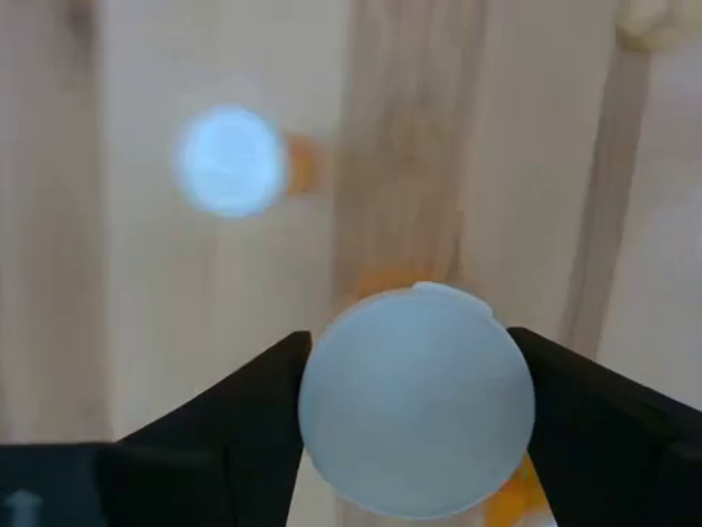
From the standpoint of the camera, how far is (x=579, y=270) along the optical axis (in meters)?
0.176

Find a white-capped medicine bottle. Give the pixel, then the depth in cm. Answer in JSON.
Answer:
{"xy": [419, 398], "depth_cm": 8.5}

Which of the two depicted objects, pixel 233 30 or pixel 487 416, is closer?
pixel 487 416

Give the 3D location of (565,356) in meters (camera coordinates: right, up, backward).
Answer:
(0.039, -0.017, -0.086)

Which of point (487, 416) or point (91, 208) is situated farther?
point (91, 208)

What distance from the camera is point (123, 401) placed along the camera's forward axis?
0.651ft

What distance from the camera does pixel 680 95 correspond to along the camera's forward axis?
0.529 ft

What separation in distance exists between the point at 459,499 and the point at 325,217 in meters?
0.115

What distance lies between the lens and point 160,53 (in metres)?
0.170

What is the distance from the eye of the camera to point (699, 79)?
0.160 m

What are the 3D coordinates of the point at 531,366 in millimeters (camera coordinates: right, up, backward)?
(34, -19, -88)

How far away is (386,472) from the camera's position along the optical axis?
3.36 inches

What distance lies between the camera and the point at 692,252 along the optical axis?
0.172 meters

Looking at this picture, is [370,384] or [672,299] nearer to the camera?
[370,384]

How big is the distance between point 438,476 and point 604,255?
12.6cm

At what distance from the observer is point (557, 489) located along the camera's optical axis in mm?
81

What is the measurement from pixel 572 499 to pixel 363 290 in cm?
11.5

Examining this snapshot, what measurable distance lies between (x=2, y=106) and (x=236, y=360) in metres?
0.129
